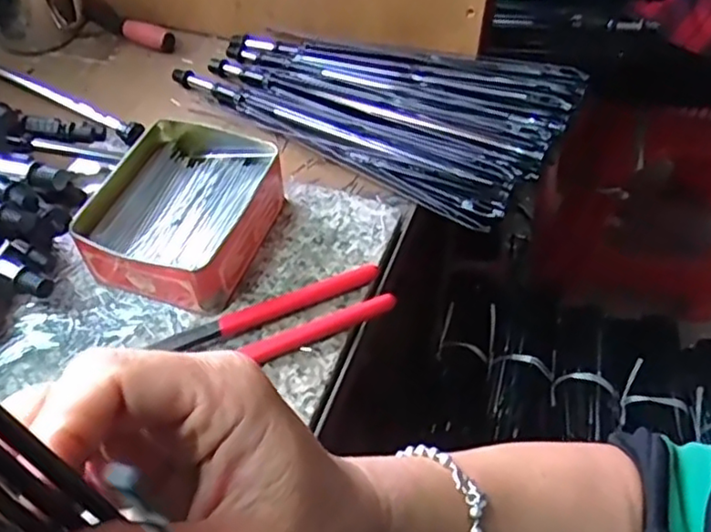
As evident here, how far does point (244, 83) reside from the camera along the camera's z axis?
58.7 cm

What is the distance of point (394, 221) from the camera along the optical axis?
0.466m

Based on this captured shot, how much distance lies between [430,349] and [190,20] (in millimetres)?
619

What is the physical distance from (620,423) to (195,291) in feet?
2.722

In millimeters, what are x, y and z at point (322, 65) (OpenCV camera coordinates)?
(-29, -175, 573)

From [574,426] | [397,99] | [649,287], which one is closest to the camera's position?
[397,99]

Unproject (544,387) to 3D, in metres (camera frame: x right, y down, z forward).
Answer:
(0.295, 0.190, 1.027)

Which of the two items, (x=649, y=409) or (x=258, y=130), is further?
(x=649, y=409)

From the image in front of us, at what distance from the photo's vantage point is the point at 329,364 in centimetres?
39.8

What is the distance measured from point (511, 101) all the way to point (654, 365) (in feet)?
2.360

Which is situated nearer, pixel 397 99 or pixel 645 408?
pixel 397 99

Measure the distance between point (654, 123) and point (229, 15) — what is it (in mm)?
657

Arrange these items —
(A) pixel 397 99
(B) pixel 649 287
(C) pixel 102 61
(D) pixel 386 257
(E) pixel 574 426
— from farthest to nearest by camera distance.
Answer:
1. (B) pixel 649 287
2. (E) pixel 574 426
3. (C) pixel 102 61
4. (A) pixel 397 99
5. (D) pixel 386 257

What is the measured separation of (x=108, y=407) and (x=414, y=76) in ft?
1.443

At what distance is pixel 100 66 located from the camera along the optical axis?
0.627 meters

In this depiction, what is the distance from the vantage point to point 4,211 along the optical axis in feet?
1.249

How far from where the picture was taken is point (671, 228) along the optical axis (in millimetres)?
1295

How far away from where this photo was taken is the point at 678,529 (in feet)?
0.919

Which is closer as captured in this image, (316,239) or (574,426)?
(316,239)

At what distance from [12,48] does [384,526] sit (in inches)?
24.49

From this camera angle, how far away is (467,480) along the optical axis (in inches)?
9.83

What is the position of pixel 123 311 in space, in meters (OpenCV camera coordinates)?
(-0.149, 0.029, 0.422)

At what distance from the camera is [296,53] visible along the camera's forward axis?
1.935ft
